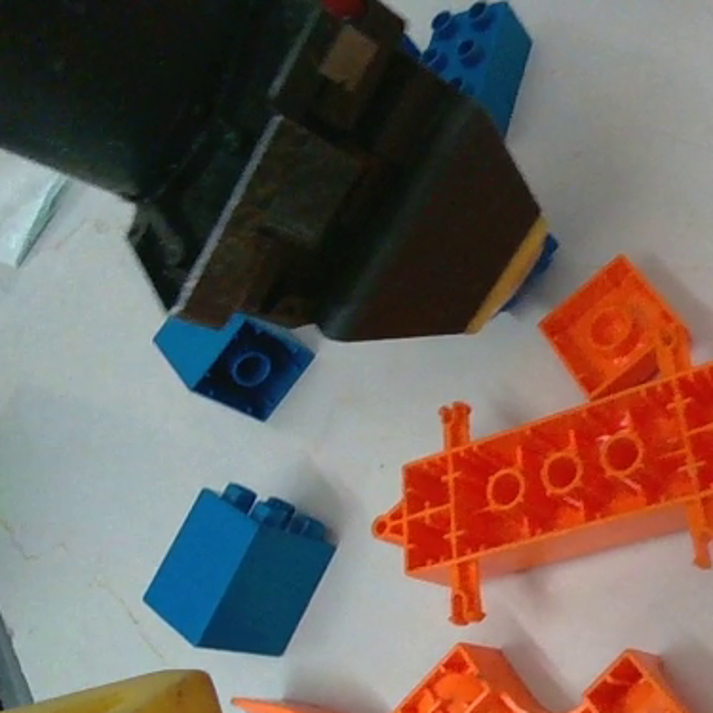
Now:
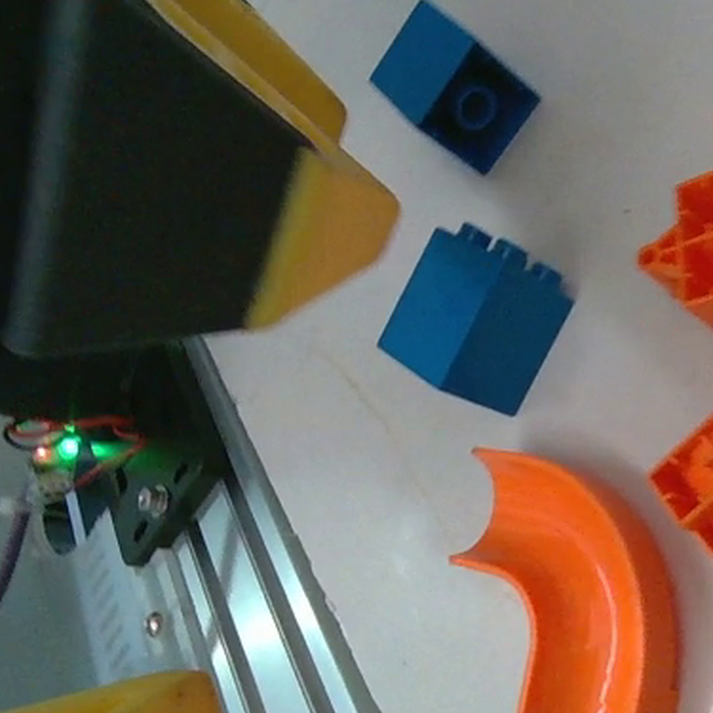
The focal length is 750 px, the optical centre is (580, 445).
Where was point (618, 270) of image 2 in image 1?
[373, 521]
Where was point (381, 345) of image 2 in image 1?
[146, 600]
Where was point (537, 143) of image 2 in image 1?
[309, 397]
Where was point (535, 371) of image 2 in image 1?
[300, 614]
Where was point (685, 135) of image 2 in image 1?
[428, 403]
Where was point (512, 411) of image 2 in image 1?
[278, 652]
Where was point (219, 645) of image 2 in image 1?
out of view
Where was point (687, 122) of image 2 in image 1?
[430, 392]
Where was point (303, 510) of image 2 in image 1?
out of view
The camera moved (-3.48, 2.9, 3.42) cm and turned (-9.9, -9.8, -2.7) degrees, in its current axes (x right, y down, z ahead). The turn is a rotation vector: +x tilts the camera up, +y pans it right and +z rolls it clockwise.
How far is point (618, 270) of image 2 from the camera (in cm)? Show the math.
Match in image 1: (373, 521)
Lens distortion: small
With the camera's turn undone = (373, 521) rotated by (9.9, 9.8, 2.7) degrees = (506, 384)
Disparity in y = 384 − 270 = 114 px
Pixels from centre = 384 − 445 = -61 px
Depth = (focal length × move down − pixels from centre × move ahead) / disparity = (750 × 2.9 − (-61) × 3.42) / 114 = (2175 − (-208.62)) / 114 = 2383.62 / 114 = 20.9 cm
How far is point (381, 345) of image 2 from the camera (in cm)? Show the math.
Match in image 1: (146, 600)
Lens distortion: small
With the camera's turn undone = (146, 600) rotated by (9.9, 9.8, 2.7) degrees = (306, 446)
Disparity in y = 446 − 345 = 101 px
Pixels from centre = 446 − 445 = 1 px
Depth = (focal length × move down − pixels from centre × move ahead) / disparity = (750 × 2.9 − 1 × 3.42) / 101 = (2175 − 3.42) / 101 = 2171.58 / 101 = 21.5 cm
